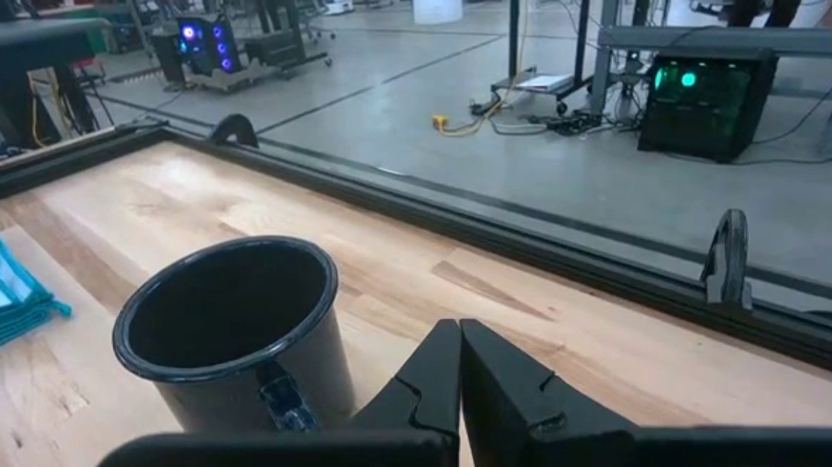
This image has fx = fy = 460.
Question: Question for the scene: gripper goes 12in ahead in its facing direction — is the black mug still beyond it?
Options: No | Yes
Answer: No

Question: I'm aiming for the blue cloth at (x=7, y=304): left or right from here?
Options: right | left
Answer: left

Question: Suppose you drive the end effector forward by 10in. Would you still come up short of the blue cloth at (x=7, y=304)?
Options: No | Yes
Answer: No

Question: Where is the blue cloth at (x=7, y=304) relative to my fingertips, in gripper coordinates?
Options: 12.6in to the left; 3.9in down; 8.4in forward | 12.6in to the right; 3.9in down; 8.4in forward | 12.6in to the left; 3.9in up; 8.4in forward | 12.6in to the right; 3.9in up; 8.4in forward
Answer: 12.6in to the left; 3.9in down; 8.4in forward

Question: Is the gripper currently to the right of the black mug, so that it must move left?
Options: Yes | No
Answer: Yes

